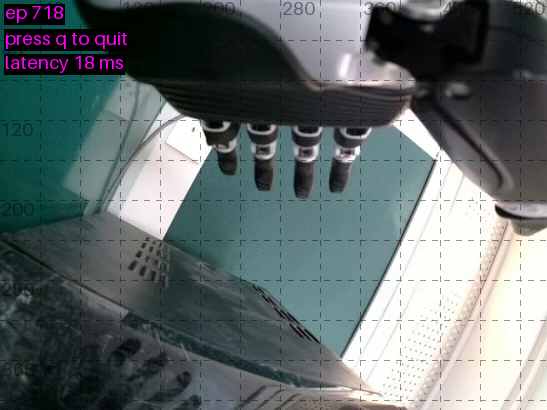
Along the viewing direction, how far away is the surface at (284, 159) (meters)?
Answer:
0.631 meters
